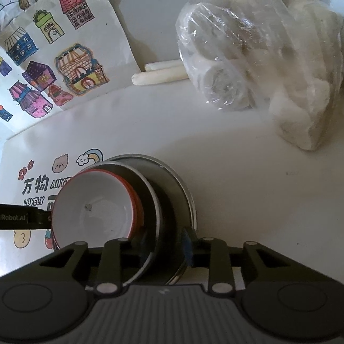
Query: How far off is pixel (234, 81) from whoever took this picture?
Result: 20.3 cm
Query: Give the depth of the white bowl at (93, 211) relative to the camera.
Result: 16.2 cm
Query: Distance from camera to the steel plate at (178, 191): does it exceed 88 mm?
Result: Yes
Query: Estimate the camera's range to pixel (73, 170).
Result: 28.3 cm
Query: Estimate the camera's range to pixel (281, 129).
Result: 19.3 cm
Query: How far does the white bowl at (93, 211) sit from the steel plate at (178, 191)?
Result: 7.8 cm
